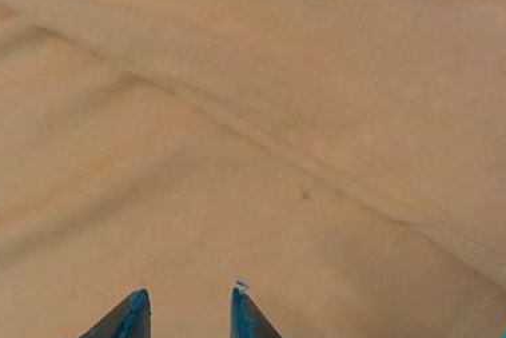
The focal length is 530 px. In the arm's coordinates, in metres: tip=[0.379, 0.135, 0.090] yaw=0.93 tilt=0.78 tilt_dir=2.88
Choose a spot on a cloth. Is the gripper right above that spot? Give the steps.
Cloth: pixel (34, 120)
Spot straight below the gripper: (262, 255)
Error right in the picture ≈ -0.112 m
Error up in the picture ≈ 0.058 m
Picture right, in the arm's axes = (cos(yaw), sin(yaw)) = (cos(0.93), sin(0.93)) = (0.598, 0.802)
Picture up, in the arm's axes = (-sin(yaw), cos(yaw)) = (-0.802, 0.598)
Move = error right × picture right + error up × picture up = -0.112 × (0.598, 0.802) + 0.058 × (-0.802, 0.598) = (-0.113, -0.055) m
Target = tip + move = (0.379, 0.135) + (-0.113, -0.055) = (0.266, 0.080) m
Length of the move = √((-0.113)² + (-0.055)²) = 0.126 m
Lined up (within 0.02 m)? 0.126 ≥ 0.02, so no
